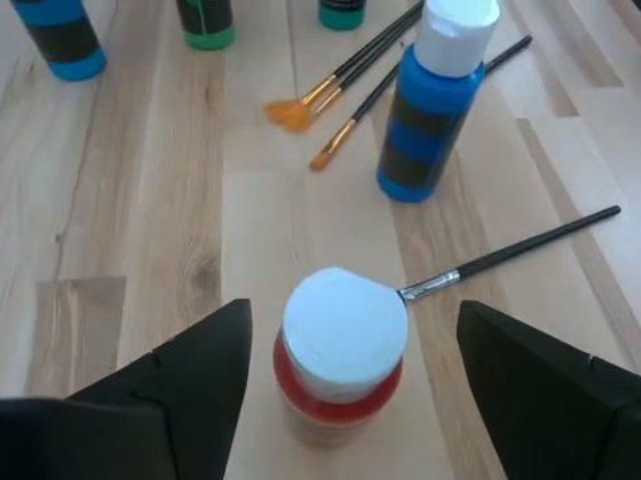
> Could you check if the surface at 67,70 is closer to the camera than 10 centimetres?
No.
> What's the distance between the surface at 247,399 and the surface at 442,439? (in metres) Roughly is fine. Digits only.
0.08
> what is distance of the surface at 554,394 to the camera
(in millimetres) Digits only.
69
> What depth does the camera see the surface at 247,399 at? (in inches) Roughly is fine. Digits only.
7
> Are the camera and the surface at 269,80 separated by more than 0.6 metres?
No.
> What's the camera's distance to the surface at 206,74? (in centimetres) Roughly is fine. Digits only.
28
